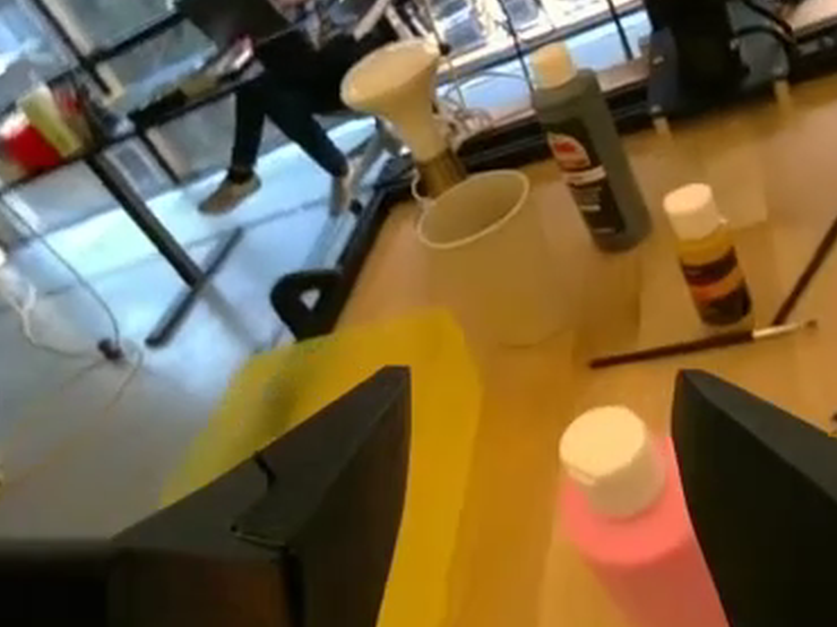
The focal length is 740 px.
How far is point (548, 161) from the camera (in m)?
0.75
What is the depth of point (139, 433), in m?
2.44
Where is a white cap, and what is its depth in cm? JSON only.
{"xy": [609, 456], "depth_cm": 21.8}
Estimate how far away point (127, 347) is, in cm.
299.1
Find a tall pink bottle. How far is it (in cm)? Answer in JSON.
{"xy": [625, 505], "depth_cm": 22.3}
